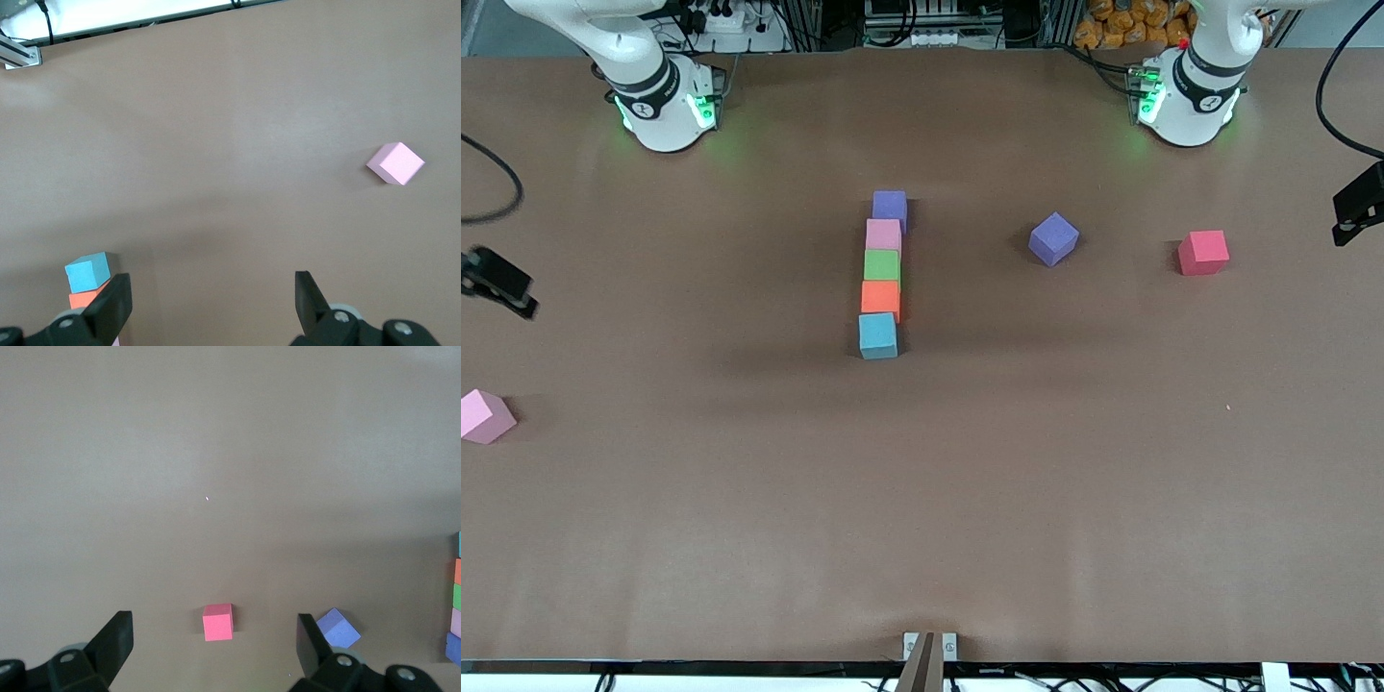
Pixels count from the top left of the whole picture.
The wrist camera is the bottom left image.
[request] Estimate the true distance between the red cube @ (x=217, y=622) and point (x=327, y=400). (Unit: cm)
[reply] Approximately 54.0 centimetres.
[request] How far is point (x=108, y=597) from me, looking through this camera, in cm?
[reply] Approximately 67.5 centimetres.
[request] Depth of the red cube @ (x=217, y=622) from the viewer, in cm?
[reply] Approximately 61.6 centimetres.
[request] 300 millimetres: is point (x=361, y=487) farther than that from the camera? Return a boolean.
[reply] True
